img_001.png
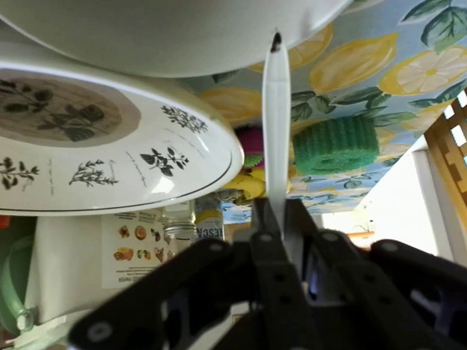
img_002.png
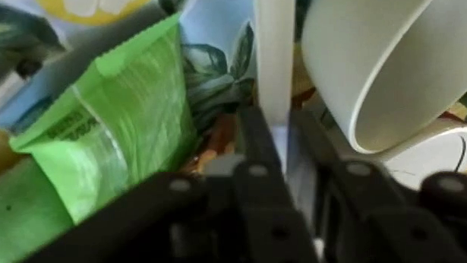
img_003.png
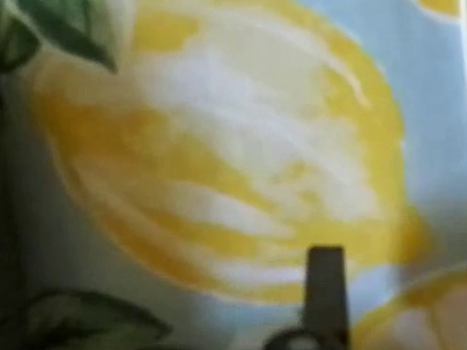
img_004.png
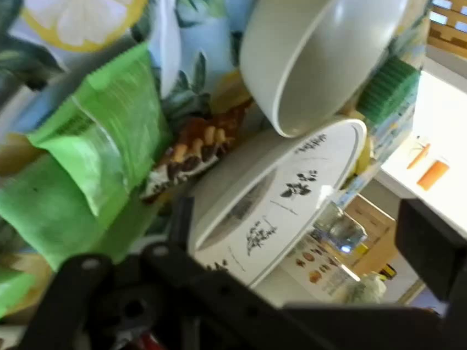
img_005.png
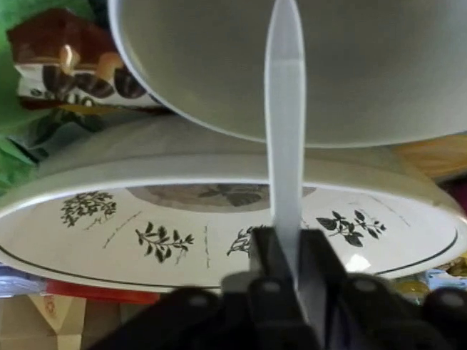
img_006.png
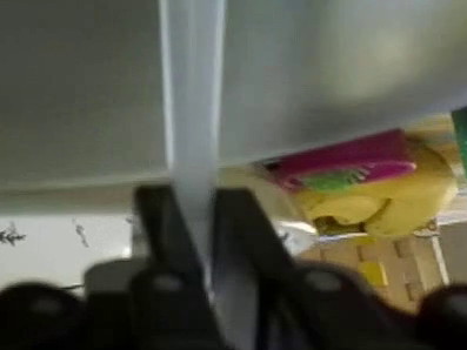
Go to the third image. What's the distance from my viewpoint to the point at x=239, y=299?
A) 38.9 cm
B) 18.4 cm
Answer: B) 18.4 cm
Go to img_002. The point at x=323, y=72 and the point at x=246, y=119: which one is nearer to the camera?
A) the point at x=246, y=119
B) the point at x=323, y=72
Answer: A) the point at x=246, y=119
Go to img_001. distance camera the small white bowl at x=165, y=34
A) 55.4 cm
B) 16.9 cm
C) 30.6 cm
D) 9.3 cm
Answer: B) 16.9 cm
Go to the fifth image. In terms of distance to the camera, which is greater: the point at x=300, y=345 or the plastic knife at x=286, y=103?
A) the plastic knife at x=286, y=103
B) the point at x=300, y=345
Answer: A) the plastic knife at x=286, y=103
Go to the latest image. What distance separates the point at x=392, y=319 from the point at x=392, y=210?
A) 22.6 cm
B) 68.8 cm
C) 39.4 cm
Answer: C) 39.4 cm
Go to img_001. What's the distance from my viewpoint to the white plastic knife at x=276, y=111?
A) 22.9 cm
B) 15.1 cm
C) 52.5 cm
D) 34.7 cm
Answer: B) 15.1 cm
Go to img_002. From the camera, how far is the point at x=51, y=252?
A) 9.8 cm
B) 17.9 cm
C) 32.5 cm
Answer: A) 9.8 cm
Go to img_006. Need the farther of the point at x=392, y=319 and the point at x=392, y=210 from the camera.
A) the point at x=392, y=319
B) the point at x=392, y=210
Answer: B) the point at x=392, y=210
